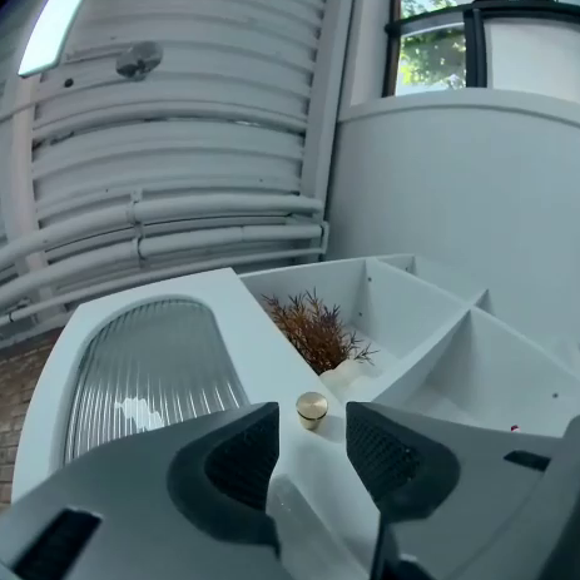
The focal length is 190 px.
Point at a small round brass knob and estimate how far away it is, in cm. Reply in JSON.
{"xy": [312, 409], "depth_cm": 11.5}
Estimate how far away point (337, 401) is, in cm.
13.8
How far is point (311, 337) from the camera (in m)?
0.322
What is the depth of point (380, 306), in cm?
55.5
